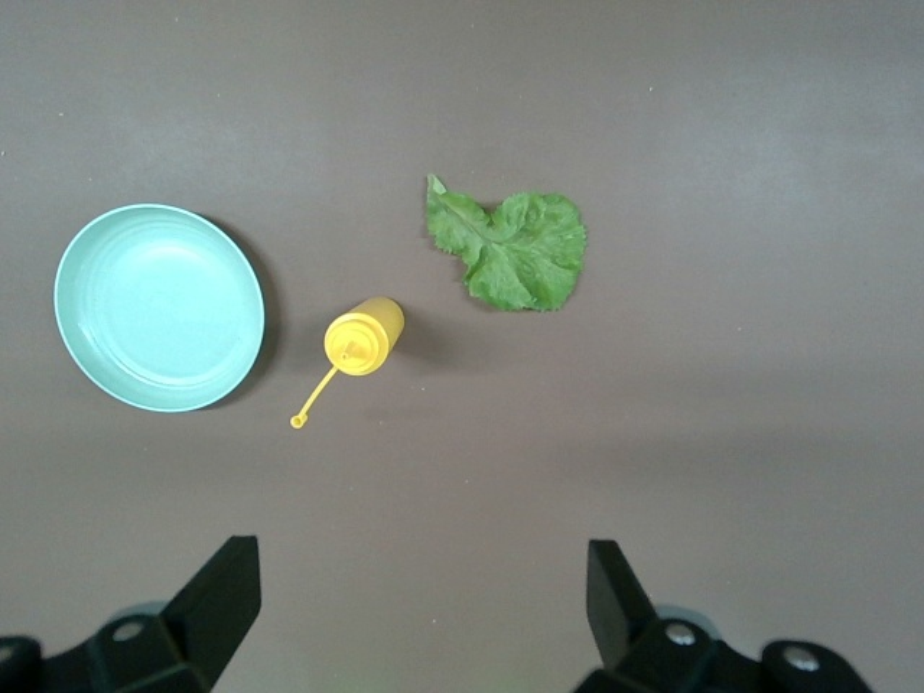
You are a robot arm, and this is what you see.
<question>If we keep only the pixel columns to the right of the yellow squeeze bottle located at <361, 338>'s center, is the green lettuce leaf's center kept?</question>
<answer>Yes.</answer>
<question>When passing the yellow squeeze bottle located at <361, 338> over to the green lettuce leaf, does the object travel leftward in the photo?</question>
<answer>No.</answer>
